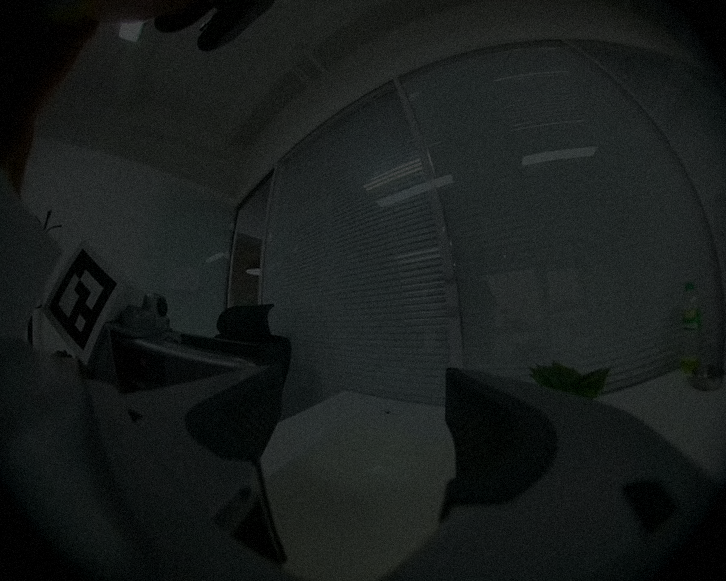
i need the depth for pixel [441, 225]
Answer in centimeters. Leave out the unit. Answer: 50.8
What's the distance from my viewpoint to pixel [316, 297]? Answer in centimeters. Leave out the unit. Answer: 81.1
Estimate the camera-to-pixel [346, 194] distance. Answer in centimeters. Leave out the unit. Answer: 78.1
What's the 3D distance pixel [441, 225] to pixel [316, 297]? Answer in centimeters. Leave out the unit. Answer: 59.1
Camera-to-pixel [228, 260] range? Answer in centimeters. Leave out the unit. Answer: 159.7
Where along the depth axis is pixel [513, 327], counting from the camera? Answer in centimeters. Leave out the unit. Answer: 38.8
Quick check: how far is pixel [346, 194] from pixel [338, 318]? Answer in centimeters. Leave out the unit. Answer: 56.3
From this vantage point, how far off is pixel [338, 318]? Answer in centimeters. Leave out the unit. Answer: 72.5
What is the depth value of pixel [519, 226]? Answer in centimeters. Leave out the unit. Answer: 38.8
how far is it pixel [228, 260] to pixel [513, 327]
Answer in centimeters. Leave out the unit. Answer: 217.7
